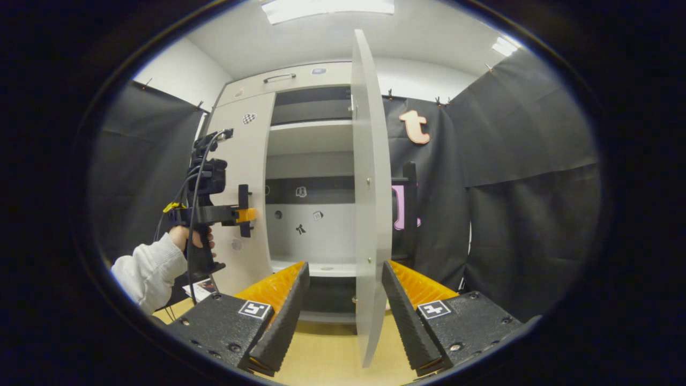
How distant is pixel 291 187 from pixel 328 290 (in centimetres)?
49.1

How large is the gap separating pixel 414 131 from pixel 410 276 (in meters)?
1.088

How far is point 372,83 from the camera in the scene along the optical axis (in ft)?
0.488

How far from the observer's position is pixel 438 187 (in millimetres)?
934

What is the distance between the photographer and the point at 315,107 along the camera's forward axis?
55.0 cm

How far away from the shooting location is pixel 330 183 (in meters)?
0.693

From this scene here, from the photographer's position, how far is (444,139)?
0.951 metres

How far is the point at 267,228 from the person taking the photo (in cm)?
71.2

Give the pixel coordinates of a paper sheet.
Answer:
(199,289)

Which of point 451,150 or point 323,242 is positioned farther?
point 451,150

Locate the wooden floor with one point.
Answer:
[327, 354]

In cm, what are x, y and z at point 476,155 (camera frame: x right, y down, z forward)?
(79.8, -28.8, 78.3)

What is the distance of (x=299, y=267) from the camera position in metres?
0.139

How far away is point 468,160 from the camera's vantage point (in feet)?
2.792

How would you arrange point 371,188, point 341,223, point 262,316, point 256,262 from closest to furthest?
point 262,316 < point 371,188 < point 256,262 < point 341,223

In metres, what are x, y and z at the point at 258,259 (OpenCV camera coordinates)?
(-0.237, 0.195, 0.402)

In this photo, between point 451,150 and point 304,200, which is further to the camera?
point 451,150

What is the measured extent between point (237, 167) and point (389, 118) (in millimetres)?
957

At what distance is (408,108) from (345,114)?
0.664m
